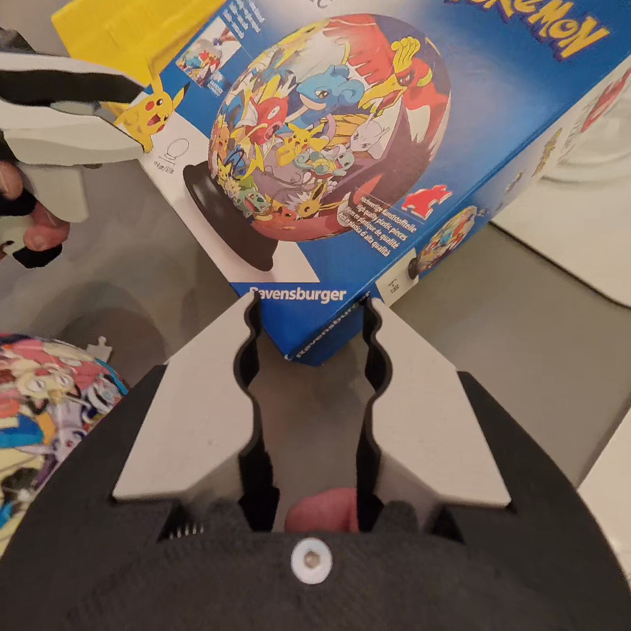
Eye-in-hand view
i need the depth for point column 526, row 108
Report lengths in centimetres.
13.6 centimetres
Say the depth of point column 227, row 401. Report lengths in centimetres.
8.0 centimetres
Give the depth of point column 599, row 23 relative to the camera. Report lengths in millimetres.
134 millimetres
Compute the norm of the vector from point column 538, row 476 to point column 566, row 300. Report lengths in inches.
6.2 inches
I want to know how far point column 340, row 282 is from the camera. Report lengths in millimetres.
143 millimetres
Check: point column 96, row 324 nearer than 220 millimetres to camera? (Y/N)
N
